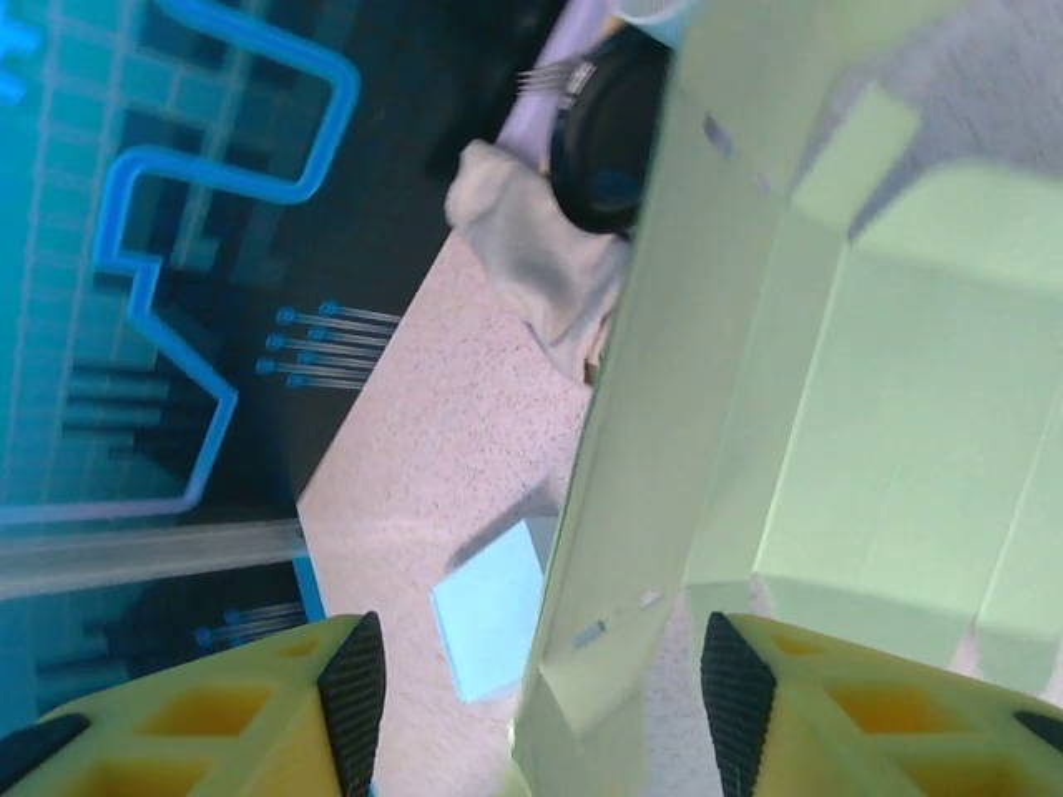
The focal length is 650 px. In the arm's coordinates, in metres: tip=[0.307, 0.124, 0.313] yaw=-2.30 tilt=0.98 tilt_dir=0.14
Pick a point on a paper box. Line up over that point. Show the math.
Paper box: pixel (824, 427)
Going straight down, the gripper lands at: (1051, 525)
Offset right in the image ≈ -0.087 m
Offset up in the image ≈ 0.048 m
Image right, in the arm's axes = (cos(yaw), sin(yaw)) = (cos(-2.30), sin(-2.30)) = (-0.666, -0.746)
Image up, in the arm's axes = (-sin(yaw), cos(yaw)) = (0.746, -0.666)
Move = offset right · image right + offset up · image up = -0.087 · (-0.666, -0.746) + 0.048 · (0.746, -0.666) = (0.094, 0.033) m
Goal = tip + move = (0.307, 0.124) + (0.094, 0.033) = (0.401, 0.157) m
Distance to move = √(0.094² + 0.033²) = 0.100 m
Lined up already (within 0.02 m)? 0.100 ≥ 0.02, so no
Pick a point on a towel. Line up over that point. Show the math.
Towel: pixel (558, 273)
Going straight down, the gripper lands at: (1051, 525)
Offset right in the image ≈ -0.281 m
Offset up in the image ≈ 0.178 m
Image right, in the arm's axes = (cos(yaw), sin(yaw)) = (cos(-2.30), sin(-2.30)) = (-0.666, -0.746)
Image up, in the arm's axes = (-sin(yaw), cos(yaw)) = (0.746, -0.666)
Move = offset right · image right + offset up · image up = -0.281 · (-0.666, -0.746) + 0.178 · (0.746, -0.666) = (0.320, 0.091) m
Goal = tip + move = (0.307, 0.124) + (0.320, 0.091) = (0.627, 0.215) m
Distance to move = √(0.320² + 0.091²) = 0.333 m
Lined up already (within 0.02 m)? 0.333 ≥ 0.02, so no
